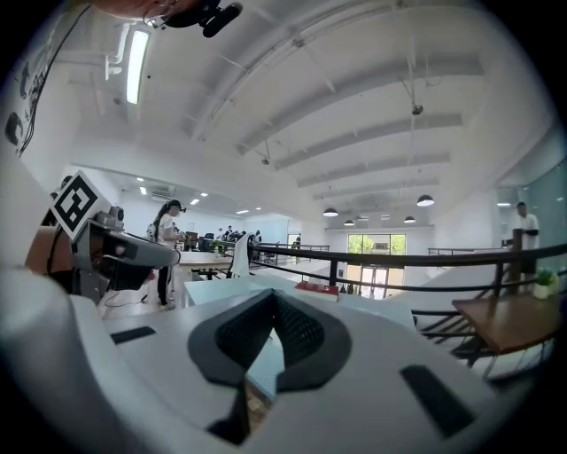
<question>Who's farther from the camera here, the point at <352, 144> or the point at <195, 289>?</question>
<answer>point at <352, 144></answer>
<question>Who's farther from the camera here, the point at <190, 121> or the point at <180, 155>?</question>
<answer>point at <180, 155></answer>
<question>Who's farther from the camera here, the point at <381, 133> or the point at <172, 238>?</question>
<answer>point at <381, 133></answer>
